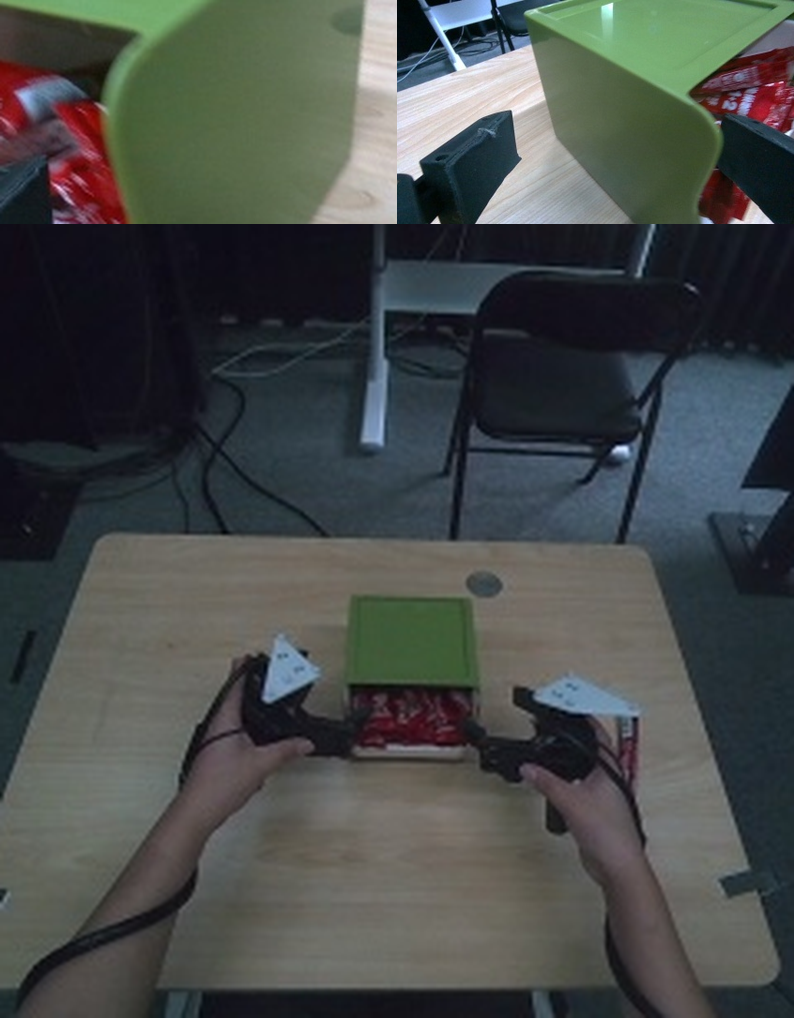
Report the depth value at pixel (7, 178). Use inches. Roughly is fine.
Looks like 3 inches.

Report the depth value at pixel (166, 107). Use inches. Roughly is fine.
Looks like 4 inches.

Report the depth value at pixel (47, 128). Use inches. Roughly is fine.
Looks like 5 inches.

